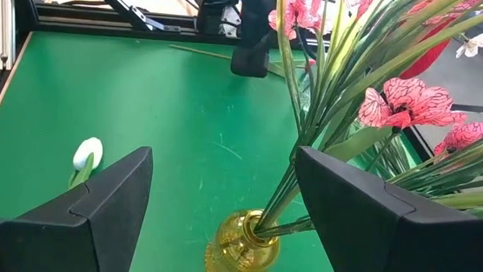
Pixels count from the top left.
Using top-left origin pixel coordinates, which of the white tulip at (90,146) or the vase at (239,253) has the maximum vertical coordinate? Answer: the vase
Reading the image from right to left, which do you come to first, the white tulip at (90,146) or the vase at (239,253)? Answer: the vase
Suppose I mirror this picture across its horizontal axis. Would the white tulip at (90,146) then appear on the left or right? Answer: left
